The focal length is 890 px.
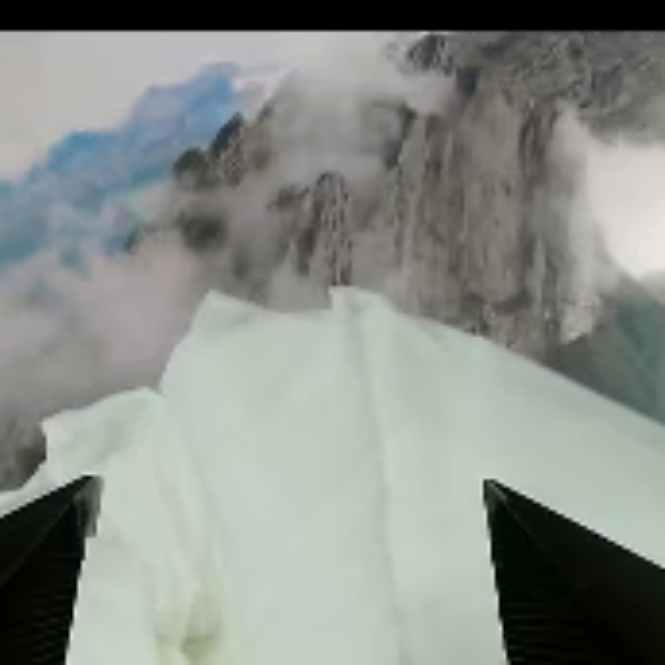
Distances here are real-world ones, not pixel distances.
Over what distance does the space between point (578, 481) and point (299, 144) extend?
334mm

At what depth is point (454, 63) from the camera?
2.095 ft

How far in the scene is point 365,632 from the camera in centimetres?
50.3

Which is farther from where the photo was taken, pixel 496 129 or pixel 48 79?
pixel 48 79

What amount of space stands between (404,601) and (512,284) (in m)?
0.200

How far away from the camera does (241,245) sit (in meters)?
0.663

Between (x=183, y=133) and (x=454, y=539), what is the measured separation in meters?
0.415

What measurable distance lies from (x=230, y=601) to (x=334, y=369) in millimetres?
163

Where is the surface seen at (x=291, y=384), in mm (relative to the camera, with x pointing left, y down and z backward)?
(27, 35, -588)

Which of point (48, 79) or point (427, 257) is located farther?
point (48, 79)

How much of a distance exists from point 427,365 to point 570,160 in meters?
0.151

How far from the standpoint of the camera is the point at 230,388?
1.995ft

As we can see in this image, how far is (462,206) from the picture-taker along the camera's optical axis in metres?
0.583

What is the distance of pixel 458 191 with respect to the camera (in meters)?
0.589

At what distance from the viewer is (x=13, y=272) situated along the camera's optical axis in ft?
2.520

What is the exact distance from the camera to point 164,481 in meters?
0.603

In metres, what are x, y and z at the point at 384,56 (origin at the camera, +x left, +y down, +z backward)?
(-0.038, -0.203, -0.674)

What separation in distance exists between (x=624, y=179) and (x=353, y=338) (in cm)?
18.7

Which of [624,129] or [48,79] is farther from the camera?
[48,79]

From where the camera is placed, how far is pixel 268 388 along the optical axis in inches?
23.41

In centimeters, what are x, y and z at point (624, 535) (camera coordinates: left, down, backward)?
(-15.1, 10.6, -46.2)
